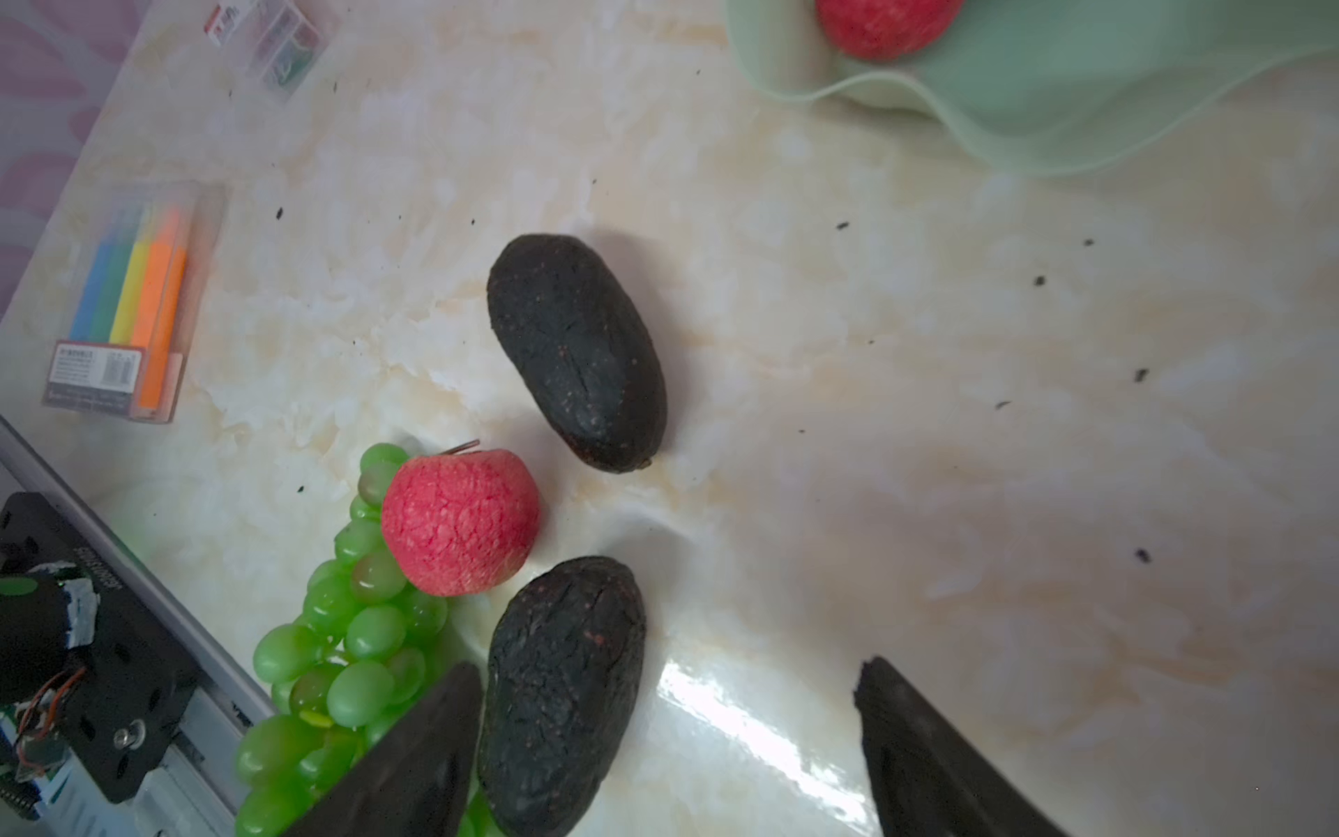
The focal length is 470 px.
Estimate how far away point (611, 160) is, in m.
0.217
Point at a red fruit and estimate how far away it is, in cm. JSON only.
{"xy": [462, 503], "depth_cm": 15.8}
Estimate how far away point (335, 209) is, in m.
0.265
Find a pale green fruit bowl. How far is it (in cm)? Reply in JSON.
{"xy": [1053, 82], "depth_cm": 16.3}
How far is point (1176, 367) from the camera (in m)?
0.147
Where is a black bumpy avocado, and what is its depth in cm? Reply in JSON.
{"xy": [569, 329], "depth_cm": 15.7}
